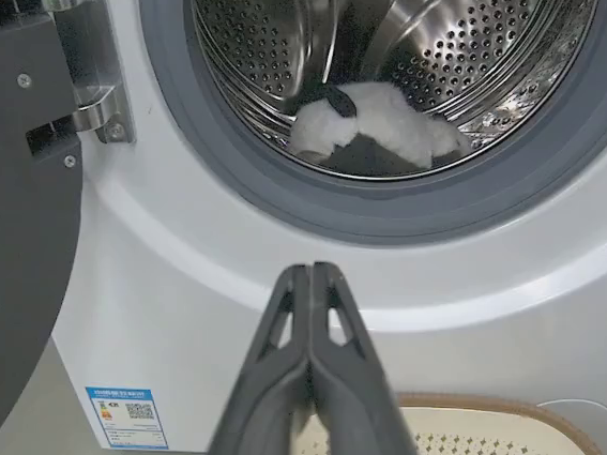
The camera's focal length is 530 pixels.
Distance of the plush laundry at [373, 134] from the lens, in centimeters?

50.5

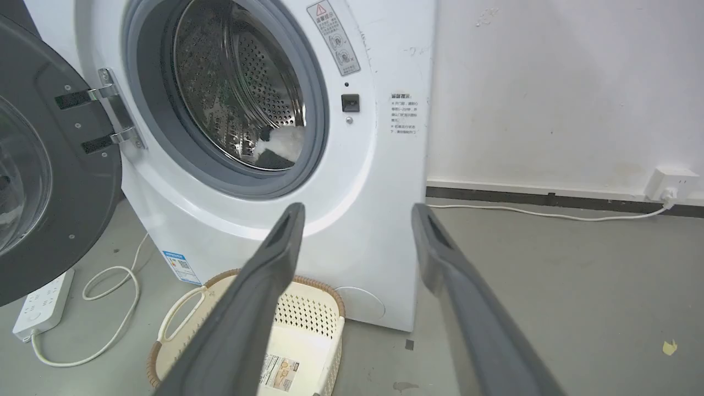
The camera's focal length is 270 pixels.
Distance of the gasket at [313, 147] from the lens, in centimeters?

38.6

